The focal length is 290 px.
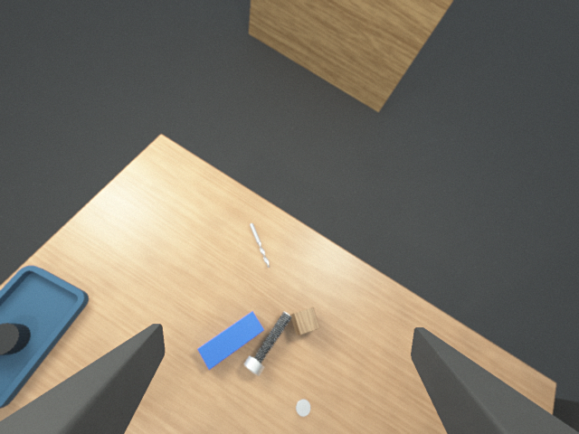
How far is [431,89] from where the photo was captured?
5.589ft

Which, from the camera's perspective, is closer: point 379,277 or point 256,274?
point 256,274

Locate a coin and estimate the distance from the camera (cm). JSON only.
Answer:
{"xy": [303, 408], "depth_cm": 37.8}

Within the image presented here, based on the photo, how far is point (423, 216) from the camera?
1360 mm

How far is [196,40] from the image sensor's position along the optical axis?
4.921 ft

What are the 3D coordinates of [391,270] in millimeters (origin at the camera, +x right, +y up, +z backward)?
(427, -226, -1226)

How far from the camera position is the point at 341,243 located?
1.230 meters

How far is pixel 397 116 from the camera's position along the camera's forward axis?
1570 mm

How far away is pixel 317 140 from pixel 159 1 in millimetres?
1144

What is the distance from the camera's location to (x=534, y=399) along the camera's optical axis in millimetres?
442

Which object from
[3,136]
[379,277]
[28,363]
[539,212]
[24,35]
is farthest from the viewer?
[539,212]

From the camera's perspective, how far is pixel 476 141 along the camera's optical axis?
63.47 inches

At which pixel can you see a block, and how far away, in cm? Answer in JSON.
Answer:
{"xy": [230, 340], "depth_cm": 37.8}

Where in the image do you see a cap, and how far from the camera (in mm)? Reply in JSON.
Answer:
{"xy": [13, 337], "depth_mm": 330}

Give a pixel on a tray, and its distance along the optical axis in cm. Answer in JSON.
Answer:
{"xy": [43, 318], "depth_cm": 36.0}

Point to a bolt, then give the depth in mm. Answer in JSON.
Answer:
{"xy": [267, 344], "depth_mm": 384}

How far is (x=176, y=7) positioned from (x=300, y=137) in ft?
3.284

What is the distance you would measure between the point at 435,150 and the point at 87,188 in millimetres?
1608

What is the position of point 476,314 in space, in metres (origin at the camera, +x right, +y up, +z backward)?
(0.783, -0.408, -1.226)

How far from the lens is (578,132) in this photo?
181.4 cm

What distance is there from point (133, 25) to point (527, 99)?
7.617 ft

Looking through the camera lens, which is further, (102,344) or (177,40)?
(177,40)
